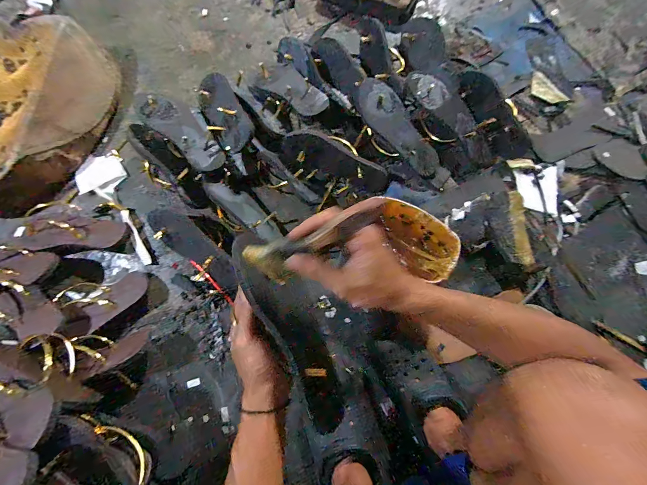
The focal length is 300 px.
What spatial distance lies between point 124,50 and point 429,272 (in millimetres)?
872

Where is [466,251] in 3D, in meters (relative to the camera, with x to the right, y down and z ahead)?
(0.290, 0.017, 0.608)

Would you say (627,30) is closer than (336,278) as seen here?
No

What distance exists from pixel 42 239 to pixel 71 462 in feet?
1.411

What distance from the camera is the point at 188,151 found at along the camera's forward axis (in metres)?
0.583

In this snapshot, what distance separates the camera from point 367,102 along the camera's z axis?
62.8 cm

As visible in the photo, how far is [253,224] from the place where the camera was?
0.595 m

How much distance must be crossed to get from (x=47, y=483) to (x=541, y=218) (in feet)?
3.021

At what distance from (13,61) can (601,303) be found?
1385 mm

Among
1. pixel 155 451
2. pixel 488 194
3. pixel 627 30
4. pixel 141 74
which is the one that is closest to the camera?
pixel 155 451

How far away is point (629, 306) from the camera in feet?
1.939

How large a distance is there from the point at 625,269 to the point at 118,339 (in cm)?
99.8

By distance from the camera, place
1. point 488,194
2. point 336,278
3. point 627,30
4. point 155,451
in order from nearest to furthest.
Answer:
point 336,278
point 155,451
point 488,194
point 627,30

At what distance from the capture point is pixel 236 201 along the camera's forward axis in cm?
61.2

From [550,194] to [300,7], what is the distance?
782 mm

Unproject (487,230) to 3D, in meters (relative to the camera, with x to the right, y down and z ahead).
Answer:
(0.329, -0.023, 0.602)

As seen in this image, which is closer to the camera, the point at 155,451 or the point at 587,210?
the point at 155,451

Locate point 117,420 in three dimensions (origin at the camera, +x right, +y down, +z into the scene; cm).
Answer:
(-32.5, 28.1, 46.2)

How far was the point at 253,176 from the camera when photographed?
63.6 centimetres

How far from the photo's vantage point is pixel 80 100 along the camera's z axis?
656 millimetres

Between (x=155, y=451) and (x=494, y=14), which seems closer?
(x=155, y=451)

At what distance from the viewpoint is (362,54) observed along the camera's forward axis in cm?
72.5

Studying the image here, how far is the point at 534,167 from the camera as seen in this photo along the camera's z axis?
67.5 centimetres
